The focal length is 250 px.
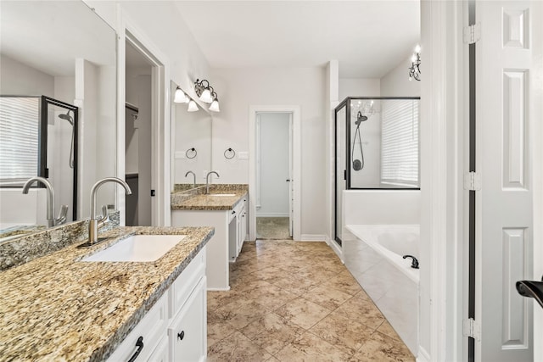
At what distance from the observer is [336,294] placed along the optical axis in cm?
229

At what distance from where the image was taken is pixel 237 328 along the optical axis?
70.9 inches

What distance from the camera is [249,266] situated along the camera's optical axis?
298 cm

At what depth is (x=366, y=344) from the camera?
1.64 m

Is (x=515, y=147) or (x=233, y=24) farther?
(x=233, y=24)

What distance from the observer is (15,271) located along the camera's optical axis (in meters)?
0.82

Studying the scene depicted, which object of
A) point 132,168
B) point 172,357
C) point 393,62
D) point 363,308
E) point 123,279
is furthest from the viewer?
point 393,62

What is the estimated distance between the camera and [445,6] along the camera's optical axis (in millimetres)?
1287

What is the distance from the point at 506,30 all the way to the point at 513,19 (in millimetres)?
65

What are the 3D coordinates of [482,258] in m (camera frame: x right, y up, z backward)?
(1.05, -0.39, -1.25)

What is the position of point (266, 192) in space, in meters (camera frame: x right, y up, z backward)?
(-0.12, -0.27, -6.27)

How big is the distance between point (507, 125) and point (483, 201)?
0.40 meters

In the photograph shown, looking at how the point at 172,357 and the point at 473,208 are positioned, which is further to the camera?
the point at 473,208

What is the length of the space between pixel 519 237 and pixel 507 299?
317 millimetres

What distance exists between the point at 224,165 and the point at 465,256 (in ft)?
10.8

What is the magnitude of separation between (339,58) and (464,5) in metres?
2.54

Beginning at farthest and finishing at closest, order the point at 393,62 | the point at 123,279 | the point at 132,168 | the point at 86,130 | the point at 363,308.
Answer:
the point at 393,62 → the point at 132,168 → the point at 363,308 → the point at 86,130 → the point at 123,279

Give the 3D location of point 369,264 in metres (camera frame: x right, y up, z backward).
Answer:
(0.88, -0.75, -2.27)

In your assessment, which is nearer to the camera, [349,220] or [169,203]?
[169,203]

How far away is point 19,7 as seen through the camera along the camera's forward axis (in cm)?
90

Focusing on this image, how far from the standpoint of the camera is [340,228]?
3.38m

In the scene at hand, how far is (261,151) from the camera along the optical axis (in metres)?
6.23

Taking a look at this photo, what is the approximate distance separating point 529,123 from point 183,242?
1787mm
